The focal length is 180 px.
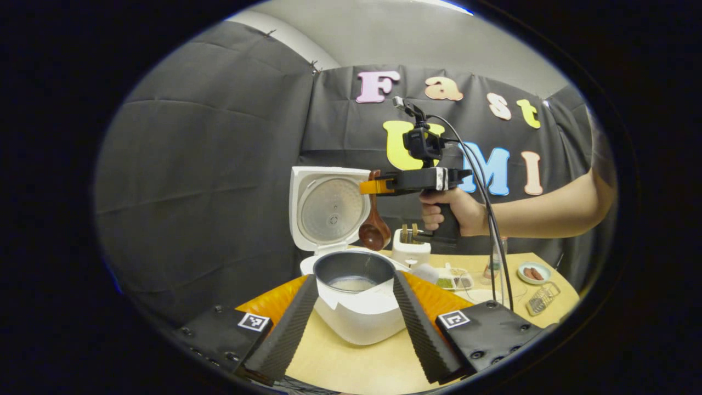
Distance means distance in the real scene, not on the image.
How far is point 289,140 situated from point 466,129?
1.058 meters

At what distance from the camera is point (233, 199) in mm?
675

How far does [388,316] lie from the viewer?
249 mm

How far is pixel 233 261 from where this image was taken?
2.176 feet

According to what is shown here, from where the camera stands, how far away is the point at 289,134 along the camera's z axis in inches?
36.26

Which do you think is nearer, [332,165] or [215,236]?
[215,236]

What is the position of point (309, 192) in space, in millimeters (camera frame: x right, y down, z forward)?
(-103, -21, 409)

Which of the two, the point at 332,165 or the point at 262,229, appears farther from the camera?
the point at 332,165

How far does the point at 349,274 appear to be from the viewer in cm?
53.2

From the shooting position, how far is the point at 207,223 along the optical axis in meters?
0.556

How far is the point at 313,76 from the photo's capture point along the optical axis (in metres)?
0.988

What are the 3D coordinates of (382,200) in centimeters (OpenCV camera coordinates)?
(16.6, 0.2, 95.9)

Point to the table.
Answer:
(351,365)

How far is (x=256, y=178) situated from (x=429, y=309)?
89.8cm

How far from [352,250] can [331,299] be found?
23.4cm

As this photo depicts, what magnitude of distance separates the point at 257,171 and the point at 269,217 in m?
0.283

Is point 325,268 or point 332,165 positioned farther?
point 332,165

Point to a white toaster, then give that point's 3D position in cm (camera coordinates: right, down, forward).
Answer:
(411, 250), at (19.6, 19.1, 54.2)

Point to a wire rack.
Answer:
(543, 298)

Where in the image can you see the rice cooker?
[359,315]

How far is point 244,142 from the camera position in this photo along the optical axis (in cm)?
68.1
